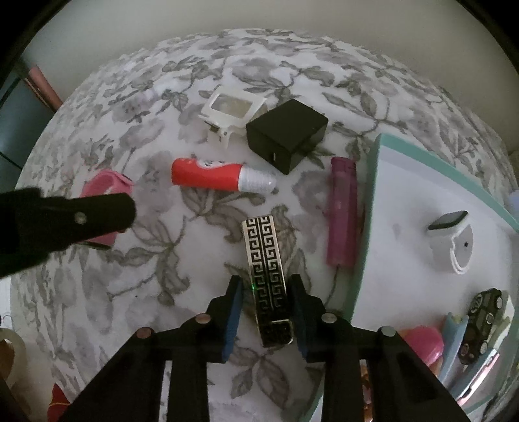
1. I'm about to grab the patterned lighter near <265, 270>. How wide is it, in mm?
19
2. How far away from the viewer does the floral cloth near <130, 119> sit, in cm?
18.6
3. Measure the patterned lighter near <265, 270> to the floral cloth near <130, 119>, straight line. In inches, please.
9.8
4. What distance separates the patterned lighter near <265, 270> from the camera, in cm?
11.4
